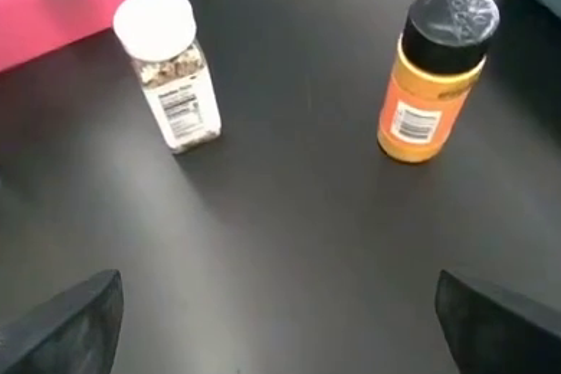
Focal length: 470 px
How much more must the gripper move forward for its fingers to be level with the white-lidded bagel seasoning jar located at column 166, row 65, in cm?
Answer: 18.7
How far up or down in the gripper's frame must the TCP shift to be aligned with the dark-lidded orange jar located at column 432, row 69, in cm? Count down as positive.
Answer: -4.1
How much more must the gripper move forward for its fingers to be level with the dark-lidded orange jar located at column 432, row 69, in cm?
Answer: 16.0
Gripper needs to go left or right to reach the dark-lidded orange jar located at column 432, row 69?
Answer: right
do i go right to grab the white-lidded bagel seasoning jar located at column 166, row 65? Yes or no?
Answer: No.
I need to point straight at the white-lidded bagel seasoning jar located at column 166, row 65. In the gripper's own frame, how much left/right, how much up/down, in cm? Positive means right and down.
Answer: (-5.7, -4.1)
